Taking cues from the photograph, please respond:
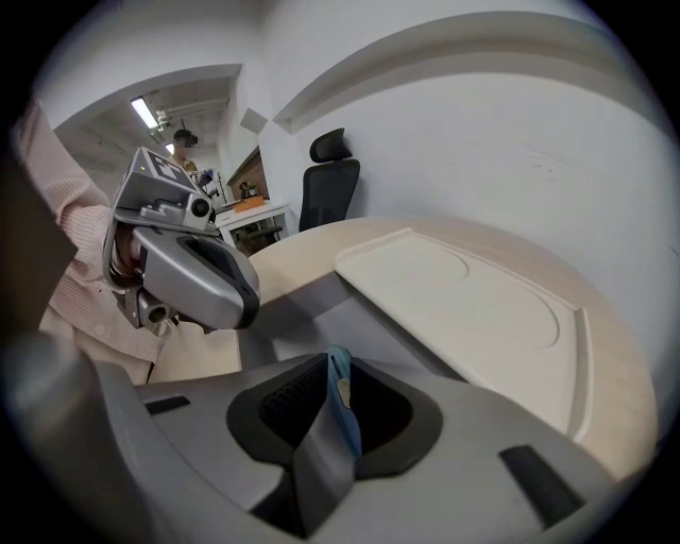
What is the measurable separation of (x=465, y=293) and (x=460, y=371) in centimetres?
7.7

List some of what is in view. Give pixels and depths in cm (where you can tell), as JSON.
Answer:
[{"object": "utility knife", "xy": [343, 408]}, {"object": "white lid", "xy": [469, 299], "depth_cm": 12.1}]

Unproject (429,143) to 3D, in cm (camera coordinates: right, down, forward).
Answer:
(34.6, -51.4, 49.1)

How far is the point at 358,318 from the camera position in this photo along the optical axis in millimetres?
195

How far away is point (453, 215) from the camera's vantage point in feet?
1.86

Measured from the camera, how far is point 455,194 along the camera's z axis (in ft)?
1.72

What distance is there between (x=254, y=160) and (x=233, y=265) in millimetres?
2668

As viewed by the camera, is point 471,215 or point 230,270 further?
point 471,215

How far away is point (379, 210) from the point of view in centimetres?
83.2

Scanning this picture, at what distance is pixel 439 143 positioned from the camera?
46.5cm

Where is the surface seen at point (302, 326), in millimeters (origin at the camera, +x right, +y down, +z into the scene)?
(-51, 67, 193)

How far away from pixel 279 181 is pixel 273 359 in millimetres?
1454

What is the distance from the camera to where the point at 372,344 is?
16.4 cm

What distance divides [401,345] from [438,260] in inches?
4.21

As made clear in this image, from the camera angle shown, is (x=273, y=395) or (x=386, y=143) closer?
(x=273, y=395)

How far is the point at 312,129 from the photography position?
0.88 meters

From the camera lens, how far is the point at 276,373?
2.76 inches
